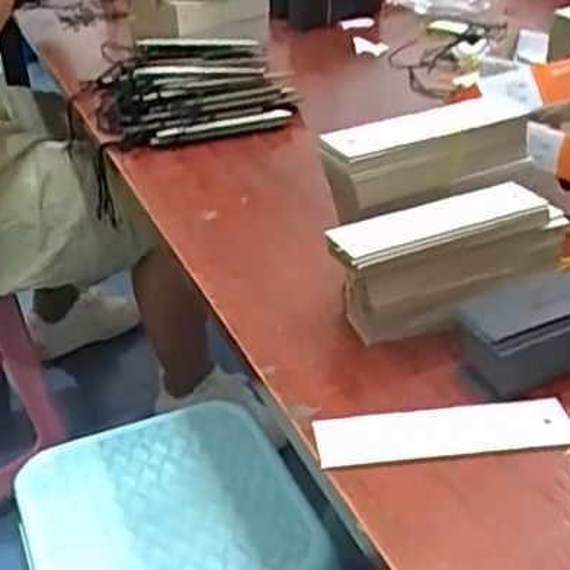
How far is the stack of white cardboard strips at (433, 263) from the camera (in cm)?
45.8
